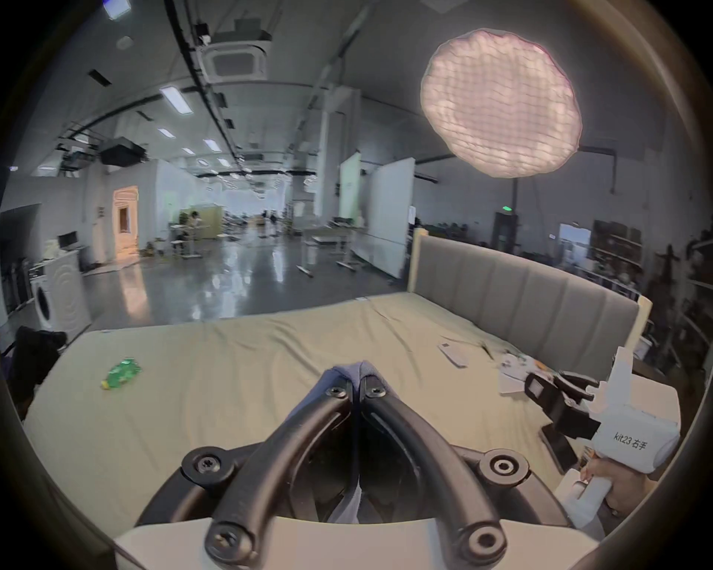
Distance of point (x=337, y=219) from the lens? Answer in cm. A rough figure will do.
355cm, roughly.
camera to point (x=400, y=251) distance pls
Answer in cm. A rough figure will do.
It's roughly 294cm from the lens.
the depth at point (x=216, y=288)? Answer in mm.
I'd estimate 2535mm.
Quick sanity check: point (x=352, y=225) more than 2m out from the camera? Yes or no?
yes
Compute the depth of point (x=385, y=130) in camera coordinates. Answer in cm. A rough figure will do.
It's 610cm away.
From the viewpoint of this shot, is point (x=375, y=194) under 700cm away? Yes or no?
yes
